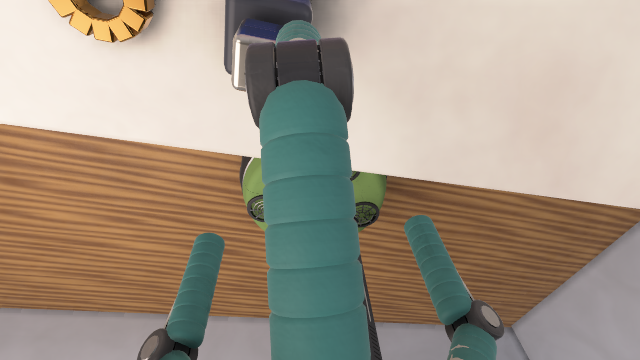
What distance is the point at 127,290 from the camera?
1.812 meters

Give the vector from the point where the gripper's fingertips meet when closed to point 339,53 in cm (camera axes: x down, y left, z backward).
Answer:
(-2.1, -0.7, 8.7)

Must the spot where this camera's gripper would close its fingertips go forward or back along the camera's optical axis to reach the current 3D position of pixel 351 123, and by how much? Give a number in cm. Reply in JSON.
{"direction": "forward", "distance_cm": 20.4}

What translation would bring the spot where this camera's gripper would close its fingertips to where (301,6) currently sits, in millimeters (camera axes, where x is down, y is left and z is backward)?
(-120, 9, -78)

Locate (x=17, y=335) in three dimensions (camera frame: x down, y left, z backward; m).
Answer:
(0.875, 1.703, -1.747)

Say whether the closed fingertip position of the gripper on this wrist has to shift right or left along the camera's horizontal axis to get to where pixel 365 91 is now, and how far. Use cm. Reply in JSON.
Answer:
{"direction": "right", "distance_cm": 5.0}

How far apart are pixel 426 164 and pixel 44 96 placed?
406mm

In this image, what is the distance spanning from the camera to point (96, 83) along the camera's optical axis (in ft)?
0.956

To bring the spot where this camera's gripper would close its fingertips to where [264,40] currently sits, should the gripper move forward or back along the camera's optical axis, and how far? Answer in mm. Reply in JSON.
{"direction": "forward", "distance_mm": 42}

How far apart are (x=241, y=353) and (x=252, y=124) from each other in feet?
6.554

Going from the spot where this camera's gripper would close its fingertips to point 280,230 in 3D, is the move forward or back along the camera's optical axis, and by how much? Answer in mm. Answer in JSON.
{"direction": "back", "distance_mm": 92}

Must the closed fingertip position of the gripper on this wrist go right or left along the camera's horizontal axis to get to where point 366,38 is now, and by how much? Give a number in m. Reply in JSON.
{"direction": "right", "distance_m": 0.046}

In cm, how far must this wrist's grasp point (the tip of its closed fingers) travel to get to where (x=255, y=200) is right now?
99.9

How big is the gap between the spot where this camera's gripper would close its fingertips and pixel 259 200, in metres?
1.008

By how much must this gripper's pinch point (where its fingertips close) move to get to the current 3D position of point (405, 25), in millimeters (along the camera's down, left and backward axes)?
(-140, -80, -145)

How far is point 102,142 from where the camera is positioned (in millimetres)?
1191

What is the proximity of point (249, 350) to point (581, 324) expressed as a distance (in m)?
2.099

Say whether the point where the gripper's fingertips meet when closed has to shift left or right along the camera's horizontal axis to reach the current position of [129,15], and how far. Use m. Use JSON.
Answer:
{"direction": "left", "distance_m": 0.145}

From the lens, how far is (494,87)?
32.2 cm

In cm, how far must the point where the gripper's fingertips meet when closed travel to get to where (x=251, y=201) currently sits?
100.4
